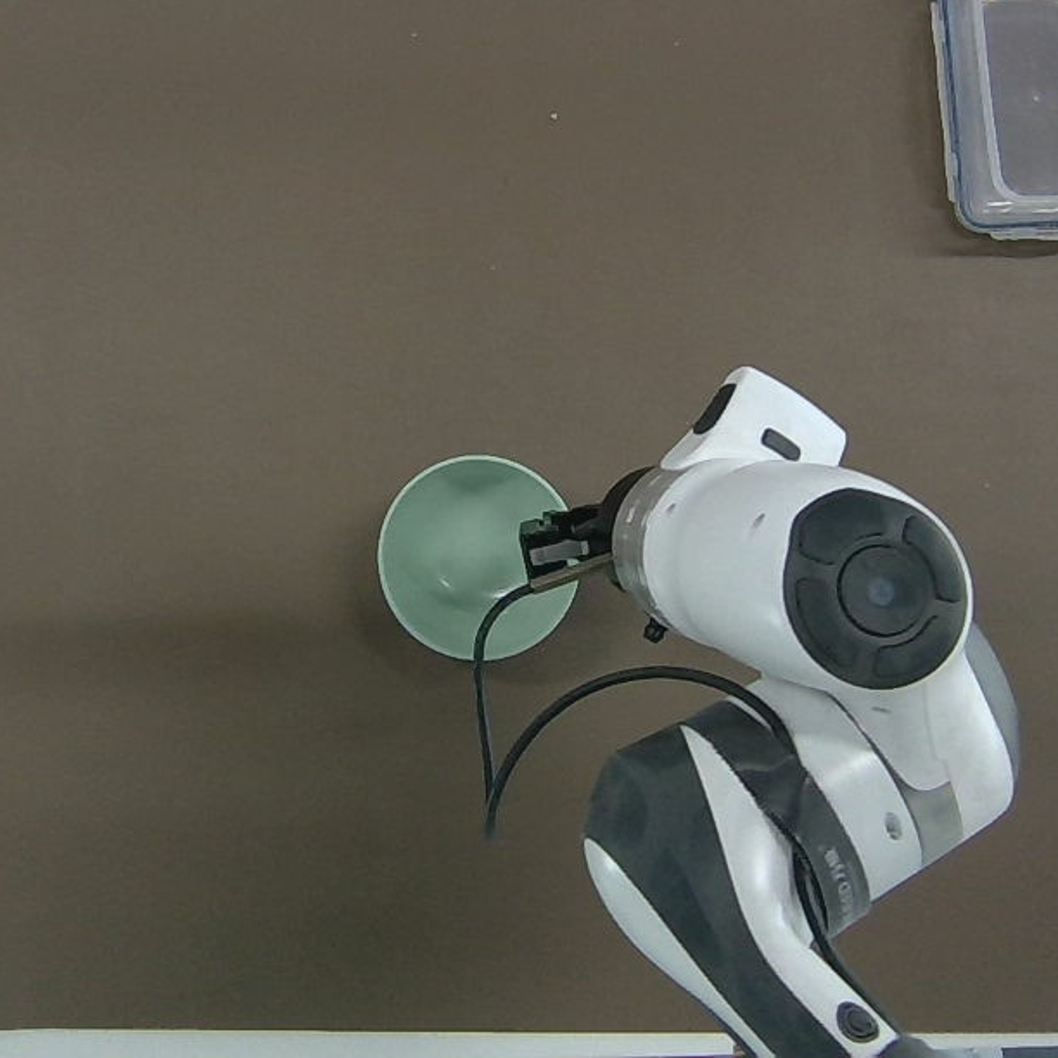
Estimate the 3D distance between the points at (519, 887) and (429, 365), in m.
0.37
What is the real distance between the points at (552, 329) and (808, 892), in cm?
50.5
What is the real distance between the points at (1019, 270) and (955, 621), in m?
0.54
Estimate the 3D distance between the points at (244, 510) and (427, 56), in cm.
36.5
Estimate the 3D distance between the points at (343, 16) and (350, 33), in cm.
1.6
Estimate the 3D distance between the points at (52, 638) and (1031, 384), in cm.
72.6
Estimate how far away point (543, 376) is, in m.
0.86
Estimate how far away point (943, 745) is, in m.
0.44
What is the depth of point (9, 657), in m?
0.84
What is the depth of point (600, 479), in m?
0.85
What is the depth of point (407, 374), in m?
0.87
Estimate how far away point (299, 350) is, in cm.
86.9
